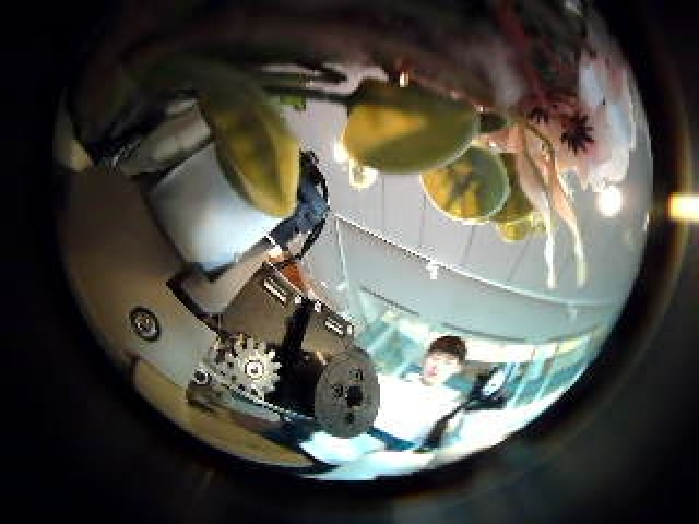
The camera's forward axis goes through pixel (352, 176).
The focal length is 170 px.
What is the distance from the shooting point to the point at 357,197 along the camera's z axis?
2.449 metres

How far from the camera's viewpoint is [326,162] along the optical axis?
287.5 centimetres
